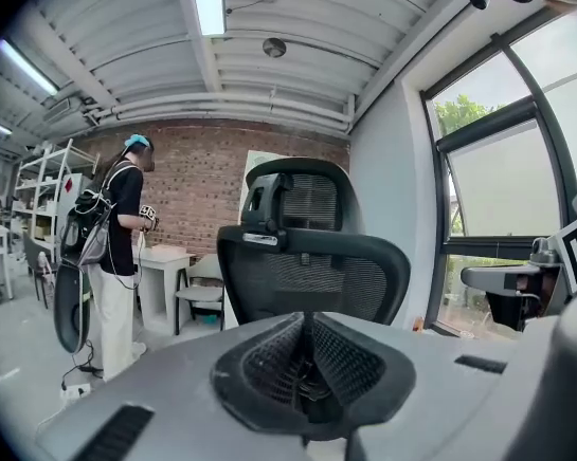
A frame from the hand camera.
(1) Say the depth of the spot at [414, 192]. Measure in inches. Format: JSON
Solution: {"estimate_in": 37.2}
(2) Can you tell how far the spot at [271, 113] is from the camera in inches? Format: JSON
Solution: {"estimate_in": 69.6}
(3) Is the spot at [366, 289] set back farther from the camera than the spot at [204, 165]? Format: JSON
Solution: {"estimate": false}
(4) how far past the spot at [416, 287] is the spot at [256, 142], depth-wise
Measure in inches. Format: JSON
Solution: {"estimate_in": 42.8}
(5) Under 4 in from the camera, the spot at [346, 253]? Format: JSON
Solution: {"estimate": false}
